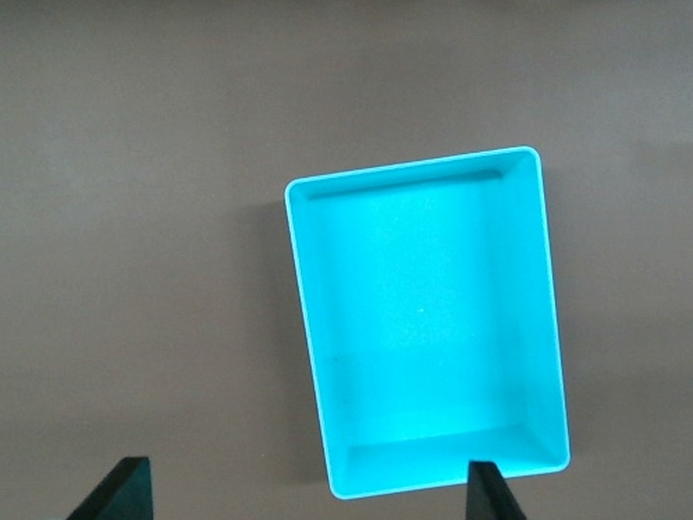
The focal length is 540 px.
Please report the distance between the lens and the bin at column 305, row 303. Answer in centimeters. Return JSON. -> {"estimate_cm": 51.6}
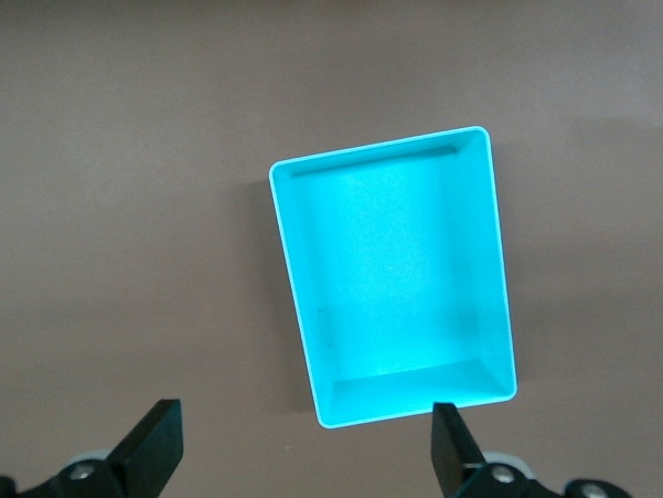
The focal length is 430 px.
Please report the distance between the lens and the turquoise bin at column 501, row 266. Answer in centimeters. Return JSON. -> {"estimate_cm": 46.2}
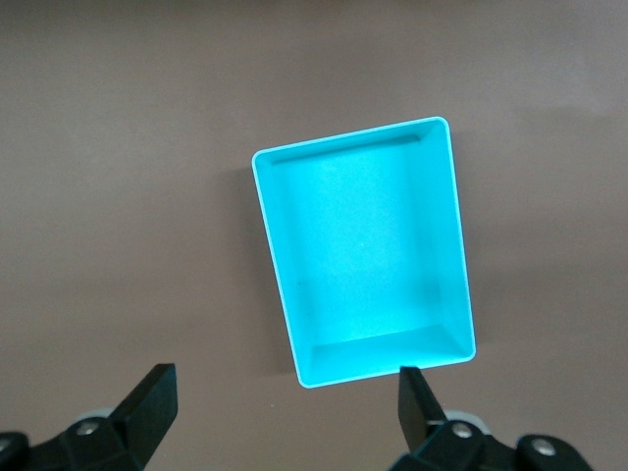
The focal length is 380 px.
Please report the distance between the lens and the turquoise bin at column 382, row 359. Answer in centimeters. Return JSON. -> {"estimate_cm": 53.6}
